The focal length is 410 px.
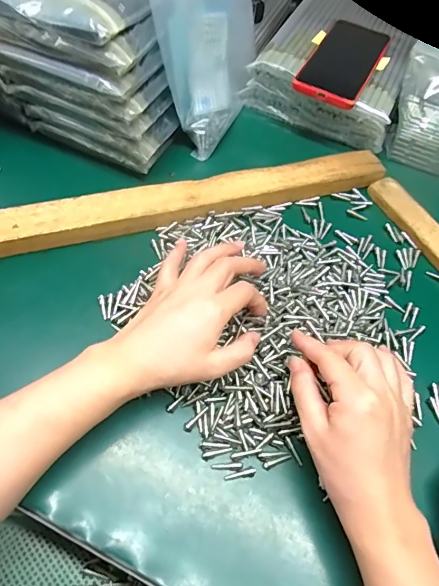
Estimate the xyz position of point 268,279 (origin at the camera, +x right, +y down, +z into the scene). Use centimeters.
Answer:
(4.7, -1.3, 38.9)

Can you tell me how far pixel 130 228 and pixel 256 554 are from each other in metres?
0.307

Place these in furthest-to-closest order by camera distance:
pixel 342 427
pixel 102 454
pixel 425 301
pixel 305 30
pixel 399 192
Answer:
pixel 305 30
pixel 399 192
pixel 425 301
pixel 102 454
pixel 342 427

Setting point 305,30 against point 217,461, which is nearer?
point 217,461

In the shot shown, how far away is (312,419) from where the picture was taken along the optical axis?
0.287 m

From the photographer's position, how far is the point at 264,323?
0.355m

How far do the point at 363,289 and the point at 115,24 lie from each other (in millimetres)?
329

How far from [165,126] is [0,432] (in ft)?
1.160

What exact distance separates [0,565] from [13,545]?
1.7 centimetres

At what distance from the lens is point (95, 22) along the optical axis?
0.327 metres

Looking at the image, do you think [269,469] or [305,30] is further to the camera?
[305,30]

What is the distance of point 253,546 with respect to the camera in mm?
295

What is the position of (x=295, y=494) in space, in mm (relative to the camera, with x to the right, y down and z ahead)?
(59, 157, 317)

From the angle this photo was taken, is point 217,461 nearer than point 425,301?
Yes

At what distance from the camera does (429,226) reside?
45.2 centimetres

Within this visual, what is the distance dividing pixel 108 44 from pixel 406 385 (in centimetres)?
36.8

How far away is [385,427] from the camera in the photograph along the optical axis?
0.270 meters

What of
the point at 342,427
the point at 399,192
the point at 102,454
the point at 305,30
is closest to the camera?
the point at 342,427

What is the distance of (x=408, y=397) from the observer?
30.6 cm

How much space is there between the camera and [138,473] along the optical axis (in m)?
0.312

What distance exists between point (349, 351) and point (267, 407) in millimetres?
80

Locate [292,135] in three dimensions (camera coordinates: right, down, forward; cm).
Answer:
(10.0, -21.6, 56.4)

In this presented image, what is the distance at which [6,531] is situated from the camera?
36.0 centimetres
